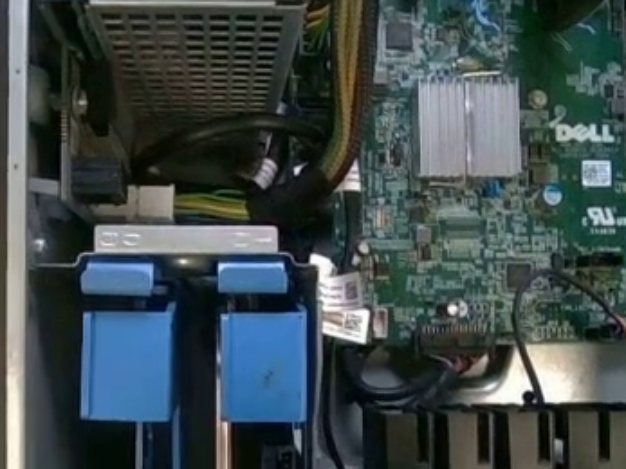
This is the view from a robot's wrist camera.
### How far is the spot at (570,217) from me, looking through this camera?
0.332m

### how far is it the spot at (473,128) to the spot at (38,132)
0.203m

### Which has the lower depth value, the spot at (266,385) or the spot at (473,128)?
the spot at (266,385)

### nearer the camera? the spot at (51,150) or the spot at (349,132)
the spot at (51,150)

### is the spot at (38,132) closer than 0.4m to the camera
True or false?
true

